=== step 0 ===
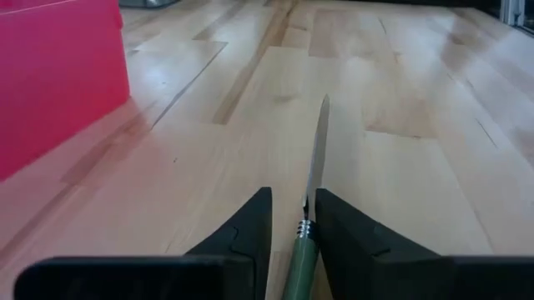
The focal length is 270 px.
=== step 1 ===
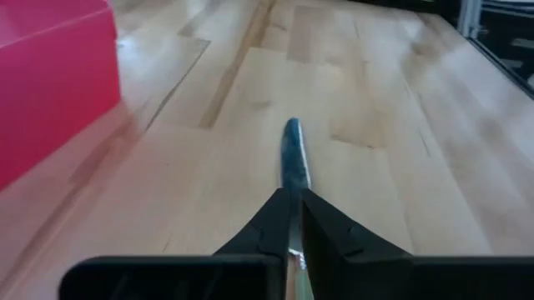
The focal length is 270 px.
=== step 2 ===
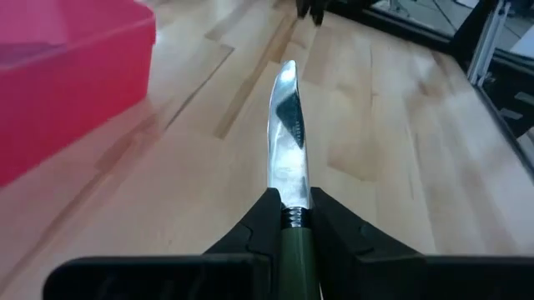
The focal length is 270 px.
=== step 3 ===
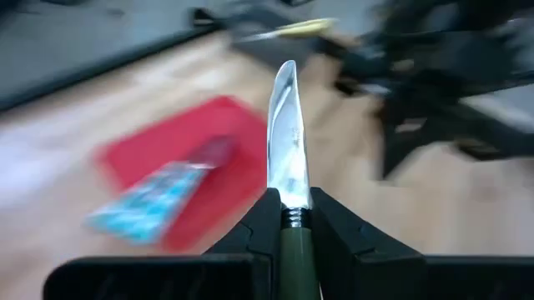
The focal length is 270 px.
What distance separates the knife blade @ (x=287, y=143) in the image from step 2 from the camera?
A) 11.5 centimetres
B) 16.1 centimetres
A)
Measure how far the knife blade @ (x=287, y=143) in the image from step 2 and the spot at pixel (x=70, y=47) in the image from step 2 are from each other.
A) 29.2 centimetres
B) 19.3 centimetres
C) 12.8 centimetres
C)
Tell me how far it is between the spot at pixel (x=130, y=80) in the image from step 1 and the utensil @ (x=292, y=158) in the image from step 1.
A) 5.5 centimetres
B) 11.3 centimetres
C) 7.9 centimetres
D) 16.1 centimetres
D)
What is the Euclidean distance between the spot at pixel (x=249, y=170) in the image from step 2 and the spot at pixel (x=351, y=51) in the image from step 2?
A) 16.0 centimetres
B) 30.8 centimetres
B)
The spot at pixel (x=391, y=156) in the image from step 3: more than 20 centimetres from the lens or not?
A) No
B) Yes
B)
